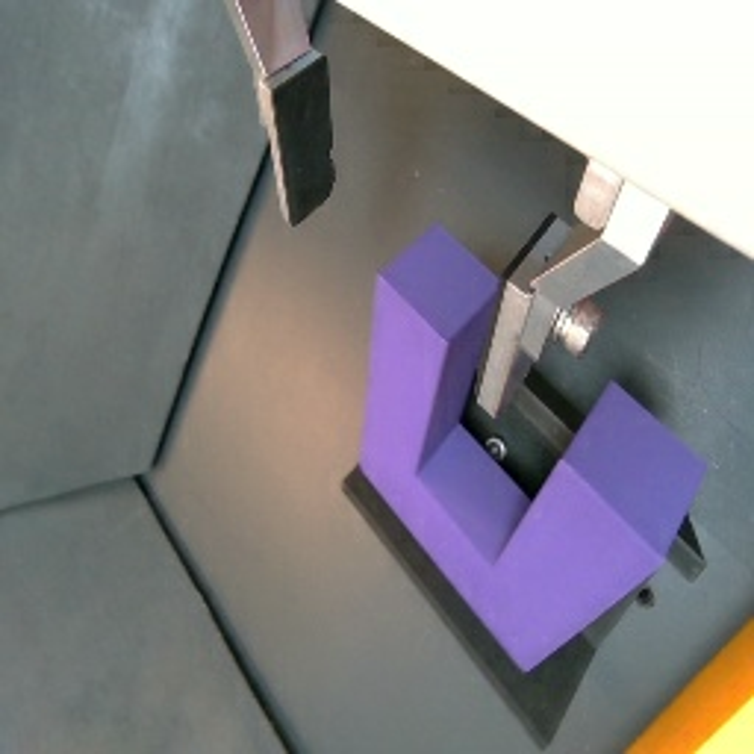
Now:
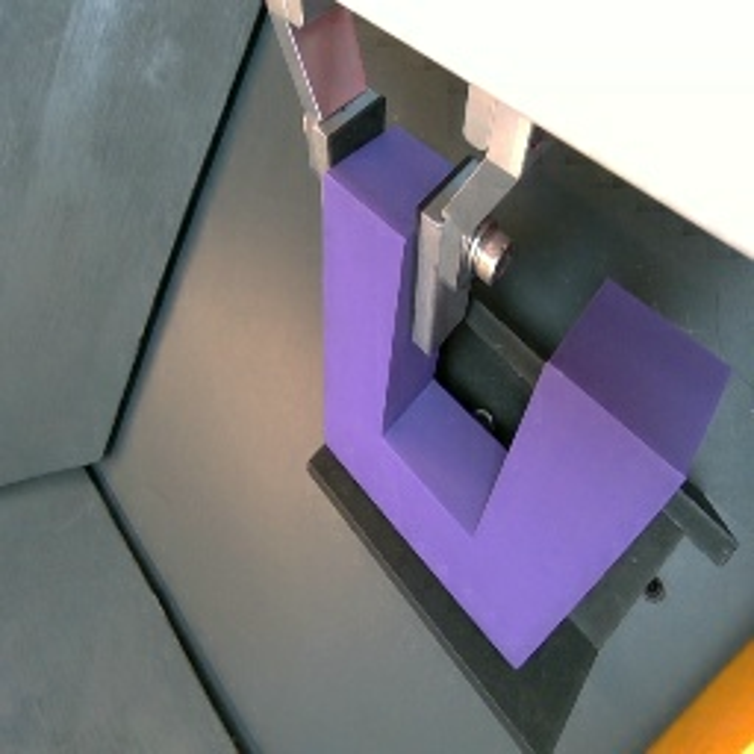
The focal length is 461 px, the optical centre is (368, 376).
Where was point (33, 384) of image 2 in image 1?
[90, 403]
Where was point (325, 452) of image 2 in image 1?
[357, 474]
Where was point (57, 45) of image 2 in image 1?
[117, 110]
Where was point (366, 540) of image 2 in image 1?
[395, 551]
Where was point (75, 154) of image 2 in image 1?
[130, 202]
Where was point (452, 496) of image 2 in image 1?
[469, 517]
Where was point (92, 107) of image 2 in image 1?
[146, 161]
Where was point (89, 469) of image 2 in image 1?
[138, 479]
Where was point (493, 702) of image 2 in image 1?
[504, 691]
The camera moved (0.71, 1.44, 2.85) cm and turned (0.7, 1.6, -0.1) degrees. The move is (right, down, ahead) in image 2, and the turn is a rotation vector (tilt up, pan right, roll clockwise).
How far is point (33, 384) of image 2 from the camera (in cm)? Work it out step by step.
In image 1: (90, 403)
Lens distortion: small
Corrected for the turn = (90, 403) rotated by (-0.7, -1.6, 0.1) degrees = (72, 409)
Disparity in x = 72 - 33 = 39 px
Pixels from centre = 72 - 368 = -296 px
Depth = (focal length * move right - pixels from centre * move ahead) / disparity = (461 * 0.71 - (-296) * 2.85) / 39 = (327.31 - (-843.6)) / 39 = 1170.91 / 39 = 30.0 cm
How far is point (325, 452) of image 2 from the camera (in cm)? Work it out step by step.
In image 1: (357, 474)
Lens distortion: small, but non-square pixels can throw off triangulation
Depth ~ 20.0 cm
